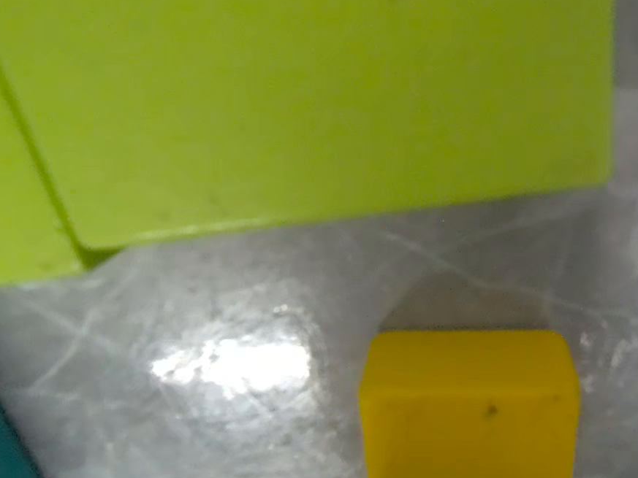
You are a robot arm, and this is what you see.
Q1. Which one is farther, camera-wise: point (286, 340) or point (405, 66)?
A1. Point (286, 340) is the more distant one.

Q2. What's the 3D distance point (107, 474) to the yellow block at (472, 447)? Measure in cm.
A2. They're about 6.6 centimeters apart.

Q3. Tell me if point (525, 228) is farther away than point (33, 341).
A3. nope

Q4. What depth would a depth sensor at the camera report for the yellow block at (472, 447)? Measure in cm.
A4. That's 6.4 centimeters.

